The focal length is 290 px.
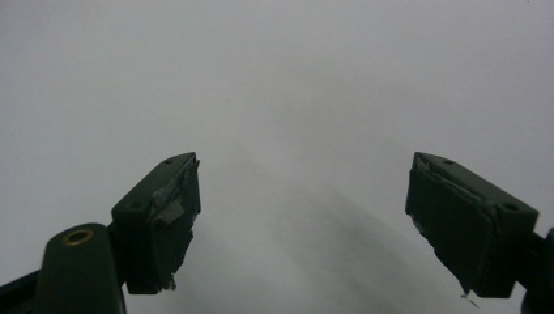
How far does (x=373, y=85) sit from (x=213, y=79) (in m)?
0.098

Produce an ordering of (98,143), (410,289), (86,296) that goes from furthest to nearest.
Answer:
1. (98,143)
2. (410,289)
3. (86,296)

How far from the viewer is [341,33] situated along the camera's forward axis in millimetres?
188

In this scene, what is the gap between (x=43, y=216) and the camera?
0.482 feet

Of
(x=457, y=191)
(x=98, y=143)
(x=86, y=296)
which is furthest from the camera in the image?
(x=98, y=143)

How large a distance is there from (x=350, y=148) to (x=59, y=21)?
24.6 centimetres

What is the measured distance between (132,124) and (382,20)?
175 millimetres

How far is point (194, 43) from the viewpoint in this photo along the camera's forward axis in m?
0.197

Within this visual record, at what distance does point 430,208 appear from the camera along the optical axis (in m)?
0.083

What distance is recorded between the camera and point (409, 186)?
0.305 feet

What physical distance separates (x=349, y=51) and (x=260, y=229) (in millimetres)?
123

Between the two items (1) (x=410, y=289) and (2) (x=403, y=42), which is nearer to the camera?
(1) (x=410, y=289)

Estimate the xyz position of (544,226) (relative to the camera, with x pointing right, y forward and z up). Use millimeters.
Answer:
(116, 123, -31)

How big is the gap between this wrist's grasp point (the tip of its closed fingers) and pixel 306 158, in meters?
0.037

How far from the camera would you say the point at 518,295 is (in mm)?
94

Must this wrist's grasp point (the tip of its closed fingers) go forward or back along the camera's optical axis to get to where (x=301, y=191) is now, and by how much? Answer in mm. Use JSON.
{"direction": "forward", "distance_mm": 28}

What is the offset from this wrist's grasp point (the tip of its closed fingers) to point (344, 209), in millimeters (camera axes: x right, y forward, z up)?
(23, 22, -19)

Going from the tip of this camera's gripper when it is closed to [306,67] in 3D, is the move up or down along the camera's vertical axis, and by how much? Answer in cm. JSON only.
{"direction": "up", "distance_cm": 6.2}

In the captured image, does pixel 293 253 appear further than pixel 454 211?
Yes

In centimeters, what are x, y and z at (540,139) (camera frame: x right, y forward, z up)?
(13.2, 14.2, 0.9)

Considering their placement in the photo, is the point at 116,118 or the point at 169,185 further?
the point at 116,118

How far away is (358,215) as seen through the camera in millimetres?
133

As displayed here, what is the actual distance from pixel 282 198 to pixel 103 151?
10.7 centimetres

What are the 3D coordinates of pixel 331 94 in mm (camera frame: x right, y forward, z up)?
(32, 166, 36)

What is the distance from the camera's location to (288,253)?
0.127 metres

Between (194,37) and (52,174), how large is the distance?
0.404 ft

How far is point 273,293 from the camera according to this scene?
12.0cm
